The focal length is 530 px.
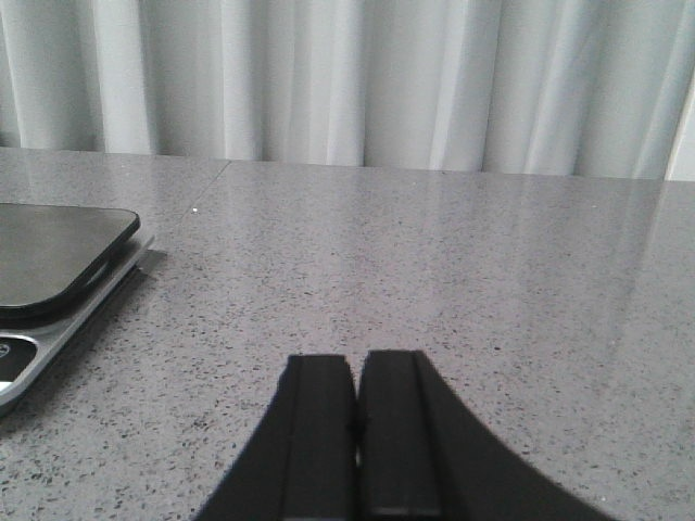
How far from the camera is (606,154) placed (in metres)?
0.720

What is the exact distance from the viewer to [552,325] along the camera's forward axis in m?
0.343

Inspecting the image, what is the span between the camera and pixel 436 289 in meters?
0.380

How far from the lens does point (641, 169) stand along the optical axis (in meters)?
0.717

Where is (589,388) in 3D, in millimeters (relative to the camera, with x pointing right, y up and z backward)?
(129, -74, -284)

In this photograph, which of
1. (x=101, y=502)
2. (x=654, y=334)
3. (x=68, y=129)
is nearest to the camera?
(x=101, y=502)

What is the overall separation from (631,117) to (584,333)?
47.7 centimetres

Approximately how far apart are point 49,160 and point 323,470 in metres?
0.674

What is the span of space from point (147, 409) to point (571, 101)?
0.627 metres

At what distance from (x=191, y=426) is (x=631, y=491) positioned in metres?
0.190

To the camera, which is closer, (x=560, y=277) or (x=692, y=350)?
(x=692, y=350)

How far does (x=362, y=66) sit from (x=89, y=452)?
1.808 ft

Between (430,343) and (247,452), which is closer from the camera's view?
(247,452)

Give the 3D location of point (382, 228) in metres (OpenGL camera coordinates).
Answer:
(0.035, 0.018, -0.488)

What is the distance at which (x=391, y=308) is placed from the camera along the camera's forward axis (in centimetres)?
35.1

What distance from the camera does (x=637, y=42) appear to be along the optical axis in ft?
2.169

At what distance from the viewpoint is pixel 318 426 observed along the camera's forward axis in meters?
0.082

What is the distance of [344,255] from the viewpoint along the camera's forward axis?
0.427m

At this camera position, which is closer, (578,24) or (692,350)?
(692,350)

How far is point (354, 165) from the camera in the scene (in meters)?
0.702

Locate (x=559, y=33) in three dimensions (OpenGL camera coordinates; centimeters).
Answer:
(25.8, 25.7, -64.6)

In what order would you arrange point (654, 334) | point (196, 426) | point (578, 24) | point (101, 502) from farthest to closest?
1. point (578, 24)
2. point (654, 334)
3. point (196, 426)
4. point (101, 502)

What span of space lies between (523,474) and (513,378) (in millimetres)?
234
